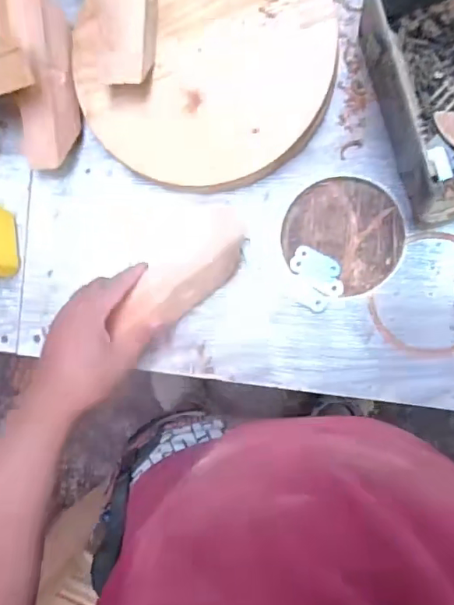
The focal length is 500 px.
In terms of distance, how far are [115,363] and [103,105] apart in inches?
9.34

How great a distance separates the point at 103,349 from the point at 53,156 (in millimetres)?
192

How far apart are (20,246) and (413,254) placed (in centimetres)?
38.9

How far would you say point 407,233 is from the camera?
0.473 metres

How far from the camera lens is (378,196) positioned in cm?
47.9

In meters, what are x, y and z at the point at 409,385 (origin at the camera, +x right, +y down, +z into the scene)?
(0.168, 0.076, 0.465)

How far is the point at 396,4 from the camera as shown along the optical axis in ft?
1.507

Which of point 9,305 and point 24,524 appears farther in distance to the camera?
point 9,305

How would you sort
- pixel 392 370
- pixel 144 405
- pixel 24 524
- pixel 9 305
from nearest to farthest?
pixel 24 524
pixel 392 370
pixel 9 305
pixel 144 405

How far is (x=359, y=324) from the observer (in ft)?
1.550

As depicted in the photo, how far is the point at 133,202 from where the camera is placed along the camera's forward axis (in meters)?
0.501

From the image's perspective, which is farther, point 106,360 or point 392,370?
point 392,370

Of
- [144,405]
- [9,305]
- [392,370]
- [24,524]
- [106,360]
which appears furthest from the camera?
[144,405]

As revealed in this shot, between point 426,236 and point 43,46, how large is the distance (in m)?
0.386

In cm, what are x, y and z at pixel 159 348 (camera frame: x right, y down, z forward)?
(-6.7, 4.5, 49.3)

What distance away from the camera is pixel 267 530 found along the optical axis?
0.765 feet

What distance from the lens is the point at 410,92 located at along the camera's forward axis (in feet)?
1.197

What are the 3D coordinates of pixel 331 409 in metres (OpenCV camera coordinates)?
(0.261, 0.270, 1.259)

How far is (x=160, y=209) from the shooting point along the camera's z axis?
501 millimetres

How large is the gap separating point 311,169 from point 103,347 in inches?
9.96

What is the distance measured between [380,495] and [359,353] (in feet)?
0.779

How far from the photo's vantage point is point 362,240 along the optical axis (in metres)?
0.481
